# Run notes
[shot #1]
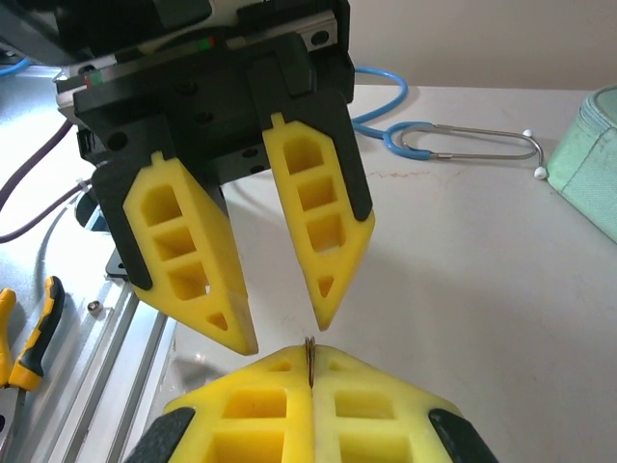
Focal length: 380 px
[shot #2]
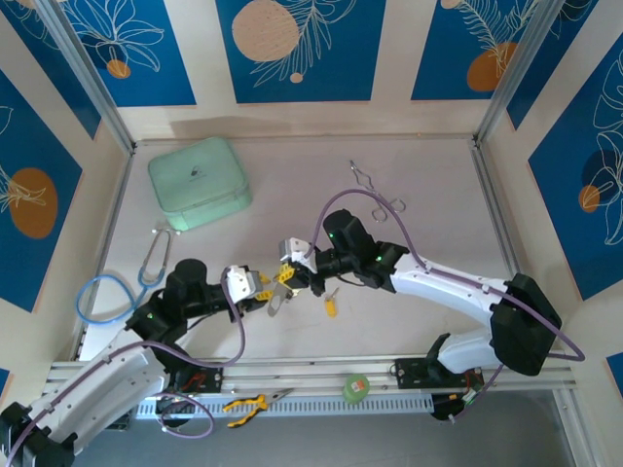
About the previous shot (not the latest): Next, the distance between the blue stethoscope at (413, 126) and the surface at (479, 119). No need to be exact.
10 cm
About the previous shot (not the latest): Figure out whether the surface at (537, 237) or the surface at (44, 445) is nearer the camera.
the surface at (44, 445)
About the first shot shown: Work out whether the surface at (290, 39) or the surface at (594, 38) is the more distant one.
the surface at (594, 38)
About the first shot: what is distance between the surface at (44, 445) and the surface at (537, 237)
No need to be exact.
44 cm
